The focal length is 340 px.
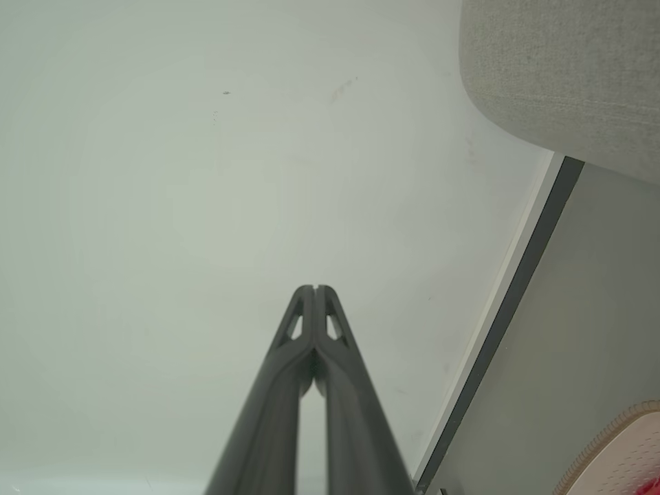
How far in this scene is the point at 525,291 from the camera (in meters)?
0.70

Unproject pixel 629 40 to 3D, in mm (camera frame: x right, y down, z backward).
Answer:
(152, -105, -170)

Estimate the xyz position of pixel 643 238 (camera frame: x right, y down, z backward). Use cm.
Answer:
(45.5, -1.3, -47.9)

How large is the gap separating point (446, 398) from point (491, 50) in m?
0.78

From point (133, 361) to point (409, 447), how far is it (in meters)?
0.77

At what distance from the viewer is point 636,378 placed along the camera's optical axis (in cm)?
45.8

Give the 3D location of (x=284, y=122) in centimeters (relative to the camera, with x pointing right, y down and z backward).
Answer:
(-7.0, -19.1, -52.0)

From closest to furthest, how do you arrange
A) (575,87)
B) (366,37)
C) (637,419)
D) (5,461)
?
(575,87) → (637,419) → (366,37) → (5,461)

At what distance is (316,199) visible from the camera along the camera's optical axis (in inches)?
22.73

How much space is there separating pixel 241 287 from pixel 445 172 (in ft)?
1.39

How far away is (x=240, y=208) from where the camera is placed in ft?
1.88

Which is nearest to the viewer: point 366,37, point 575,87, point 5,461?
point 575,87

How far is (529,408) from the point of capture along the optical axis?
0.65m

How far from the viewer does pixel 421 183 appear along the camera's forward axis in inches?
22.88

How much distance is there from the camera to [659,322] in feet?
1.44

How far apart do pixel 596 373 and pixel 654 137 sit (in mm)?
503

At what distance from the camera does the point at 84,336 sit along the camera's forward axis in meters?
0.65

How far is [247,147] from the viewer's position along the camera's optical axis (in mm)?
532

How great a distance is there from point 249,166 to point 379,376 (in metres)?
0.55

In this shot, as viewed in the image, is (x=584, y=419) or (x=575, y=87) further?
(x=584, y=419)

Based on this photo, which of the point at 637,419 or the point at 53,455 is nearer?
the point at 637,419

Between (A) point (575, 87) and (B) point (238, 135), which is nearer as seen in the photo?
(A) point (575, 87)

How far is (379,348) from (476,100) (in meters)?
0.53
